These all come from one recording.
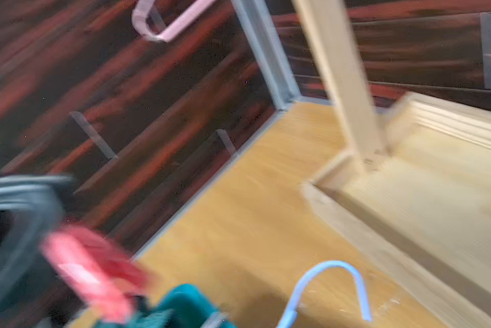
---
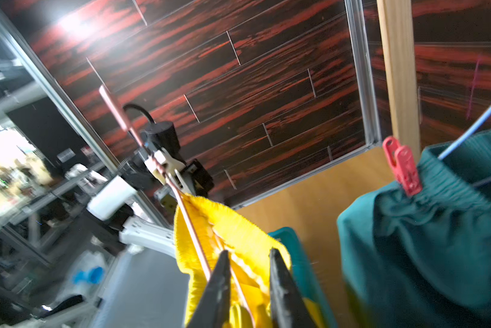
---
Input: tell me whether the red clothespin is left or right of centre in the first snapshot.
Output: left
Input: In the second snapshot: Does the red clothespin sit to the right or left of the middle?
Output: right
